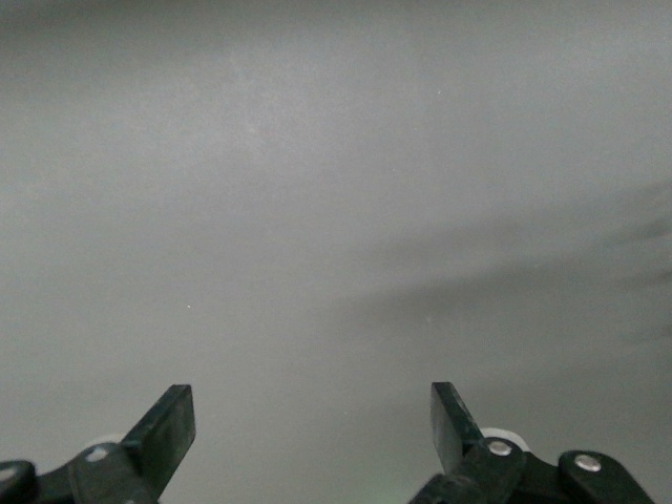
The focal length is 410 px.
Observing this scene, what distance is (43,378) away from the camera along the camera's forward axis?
58.3 centimetres

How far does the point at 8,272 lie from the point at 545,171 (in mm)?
719

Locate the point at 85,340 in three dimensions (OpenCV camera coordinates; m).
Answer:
(-0.357, 0.119, 0.569)

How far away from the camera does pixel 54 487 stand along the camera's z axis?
10.1cm

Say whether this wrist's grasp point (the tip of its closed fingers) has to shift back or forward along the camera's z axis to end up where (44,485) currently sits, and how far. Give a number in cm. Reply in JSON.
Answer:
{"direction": "back", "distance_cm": 6.3}

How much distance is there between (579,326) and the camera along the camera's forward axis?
54.9 cm

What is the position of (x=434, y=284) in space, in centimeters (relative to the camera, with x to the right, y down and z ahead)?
(12.6, 3.6, 54.0)

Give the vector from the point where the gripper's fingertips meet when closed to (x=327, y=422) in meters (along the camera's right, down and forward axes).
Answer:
(-0.007, 0.179, 0.425)

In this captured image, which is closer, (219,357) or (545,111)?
(545,111)

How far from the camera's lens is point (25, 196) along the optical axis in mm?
524

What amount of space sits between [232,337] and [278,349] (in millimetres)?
66

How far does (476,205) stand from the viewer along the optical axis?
0.516m

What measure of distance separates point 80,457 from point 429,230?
46.6 centimetres

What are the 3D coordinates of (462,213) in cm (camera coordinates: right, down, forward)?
(15.7, -5.5, 51.8)

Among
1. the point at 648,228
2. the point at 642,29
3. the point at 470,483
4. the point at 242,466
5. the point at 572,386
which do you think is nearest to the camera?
the point at 470,483

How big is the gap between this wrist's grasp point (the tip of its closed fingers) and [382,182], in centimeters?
38.6

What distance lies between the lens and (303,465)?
607 millimetres

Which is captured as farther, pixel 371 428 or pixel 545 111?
pixel 371 428

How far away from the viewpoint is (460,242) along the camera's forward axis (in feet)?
1.728

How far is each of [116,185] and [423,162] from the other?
15.45 inches

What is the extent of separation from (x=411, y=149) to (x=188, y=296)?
1.151 feet

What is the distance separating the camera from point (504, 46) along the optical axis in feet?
1.555

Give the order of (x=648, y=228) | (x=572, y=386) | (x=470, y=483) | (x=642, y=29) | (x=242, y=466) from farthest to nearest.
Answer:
(x=242, y=466), (x=572, y=386), (x=648, y=228), (x=642, y=29), (x=470, y=483)

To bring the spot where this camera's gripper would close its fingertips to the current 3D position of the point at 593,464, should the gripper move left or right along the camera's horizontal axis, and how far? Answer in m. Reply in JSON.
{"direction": "right", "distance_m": 0.070}

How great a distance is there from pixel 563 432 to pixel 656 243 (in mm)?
291

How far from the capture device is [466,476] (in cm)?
9.6
